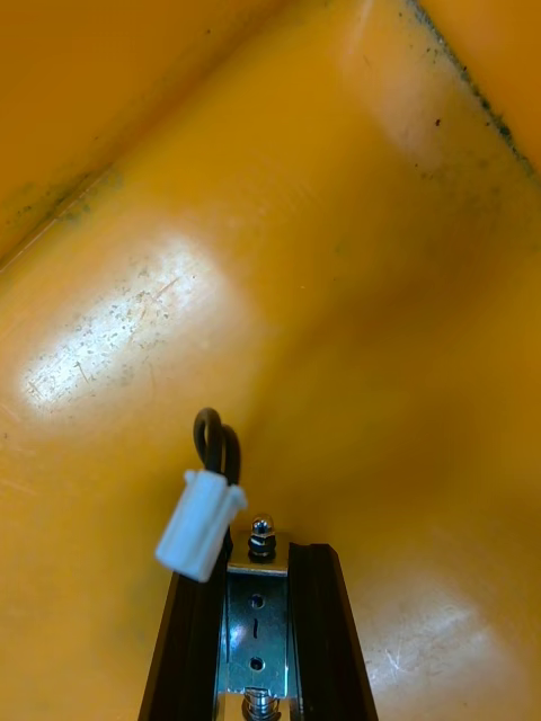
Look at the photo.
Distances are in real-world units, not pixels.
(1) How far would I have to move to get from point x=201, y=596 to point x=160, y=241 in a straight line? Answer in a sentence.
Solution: That's roughly 7.2 cm.
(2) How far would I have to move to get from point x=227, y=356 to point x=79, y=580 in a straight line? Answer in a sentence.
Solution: That's roughly 6.9 cm.
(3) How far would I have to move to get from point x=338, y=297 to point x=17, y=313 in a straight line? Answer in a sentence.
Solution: That's roughly 7.2 cm.
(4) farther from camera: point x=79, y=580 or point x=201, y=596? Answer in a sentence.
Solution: I think point x=79, y=580.
